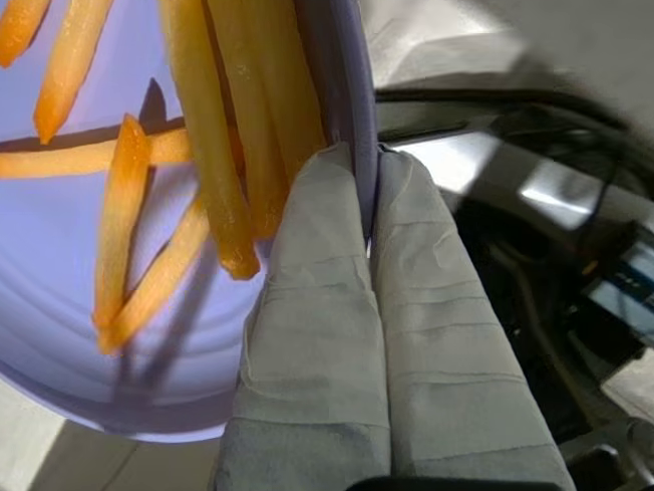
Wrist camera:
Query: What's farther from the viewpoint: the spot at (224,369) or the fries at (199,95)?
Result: the spot at (224,369)
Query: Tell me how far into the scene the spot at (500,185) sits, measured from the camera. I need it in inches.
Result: around 8.3 inches
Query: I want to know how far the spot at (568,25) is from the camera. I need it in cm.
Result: around 17.7 centimetres
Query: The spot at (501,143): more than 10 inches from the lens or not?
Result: no
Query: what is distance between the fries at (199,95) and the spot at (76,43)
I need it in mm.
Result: around 56 millimetres
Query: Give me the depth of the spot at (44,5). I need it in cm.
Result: around 16.9 centimetres
